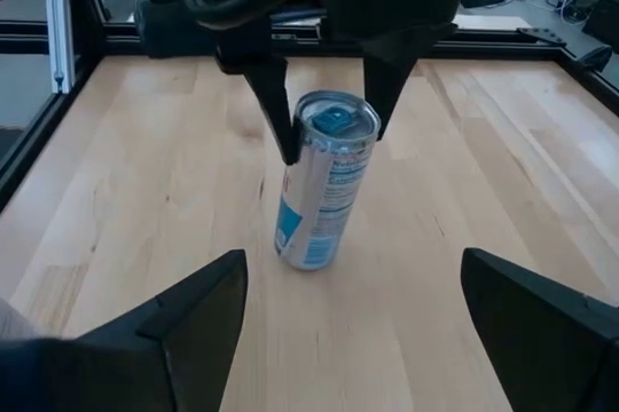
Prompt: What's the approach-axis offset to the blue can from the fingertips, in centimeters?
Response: The blue can: 12.9 cm.

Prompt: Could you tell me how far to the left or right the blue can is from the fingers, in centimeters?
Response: Roughly 0.8 cm to the left for the blue can.

